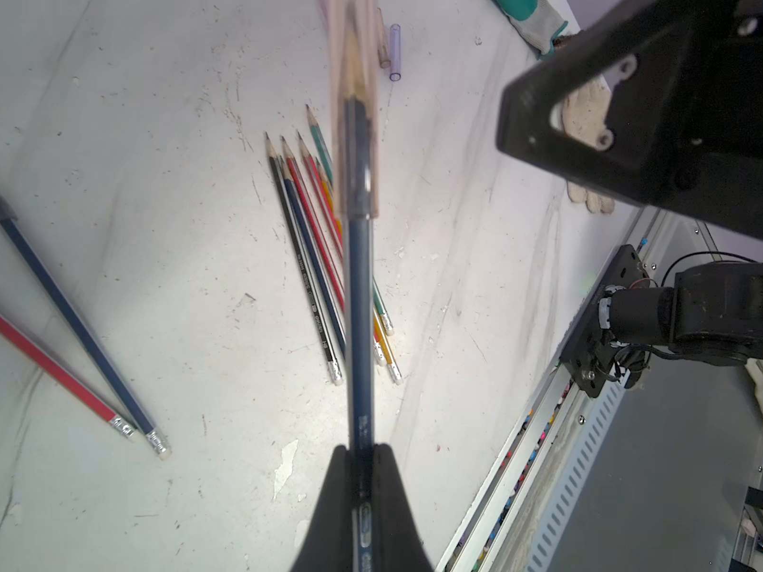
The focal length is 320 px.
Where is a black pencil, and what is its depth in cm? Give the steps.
Pixel: (336, 376)
Edge pixels: (265, 135), (339, 384)
Size in the image = √((339 - 265)² + (384 - 135)²) = 260 px
Real size ≈ 18.9 cm
Distance from the camera = focal length · real size / size in the image = 320 · 18.9 / 260 = 23.3 cm
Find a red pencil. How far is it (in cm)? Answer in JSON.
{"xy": [37, 352], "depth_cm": 17.9}
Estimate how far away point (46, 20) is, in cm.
19.4
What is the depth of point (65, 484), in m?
0.183
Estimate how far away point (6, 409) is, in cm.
17.5
